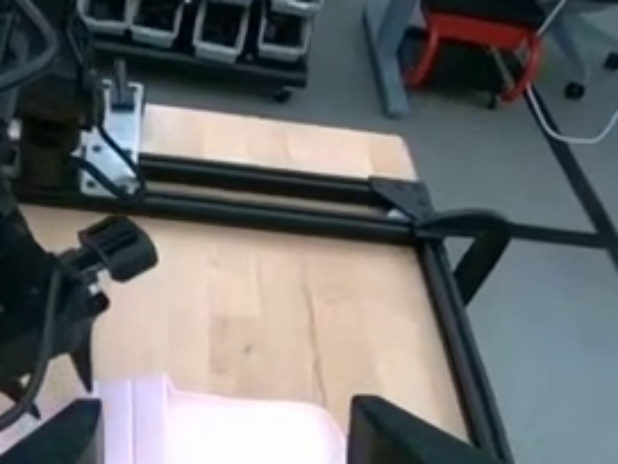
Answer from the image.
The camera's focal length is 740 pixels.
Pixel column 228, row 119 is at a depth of 84 cm.
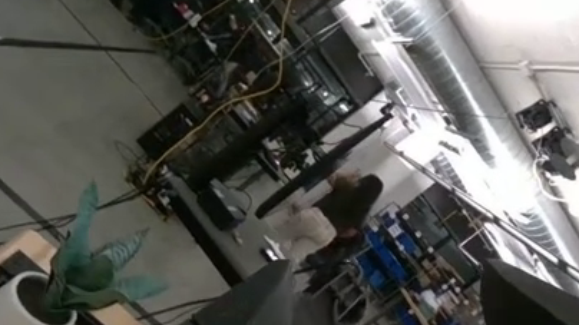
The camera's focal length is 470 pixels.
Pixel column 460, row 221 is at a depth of 511 cm.
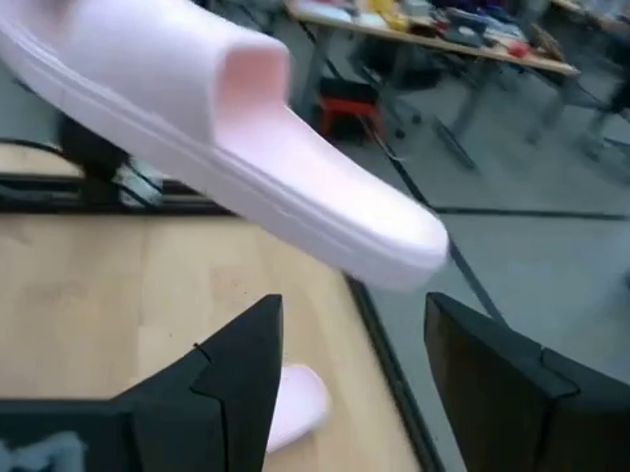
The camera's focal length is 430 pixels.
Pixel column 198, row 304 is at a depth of 57 cm.
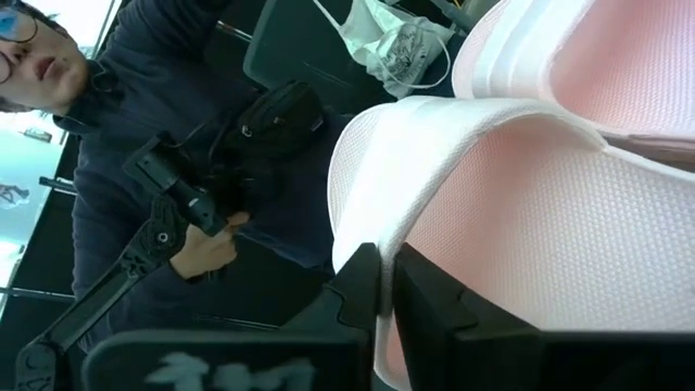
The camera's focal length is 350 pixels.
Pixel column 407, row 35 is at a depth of 113 cm.
